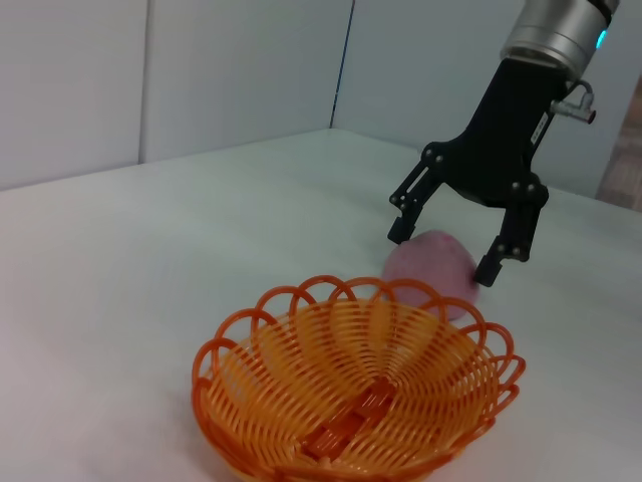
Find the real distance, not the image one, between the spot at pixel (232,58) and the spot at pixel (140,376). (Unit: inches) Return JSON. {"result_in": 16.9}
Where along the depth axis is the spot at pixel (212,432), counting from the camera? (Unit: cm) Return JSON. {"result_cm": 25.6}
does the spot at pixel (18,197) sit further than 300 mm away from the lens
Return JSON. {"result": true}
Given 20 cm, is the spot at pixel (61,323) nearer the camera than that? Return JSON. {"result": false}
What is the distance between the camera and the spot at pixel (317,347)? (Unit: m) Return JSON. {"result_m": 0.319}
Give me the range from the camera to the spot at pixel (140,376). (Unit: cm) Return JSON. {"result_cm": 31.0}
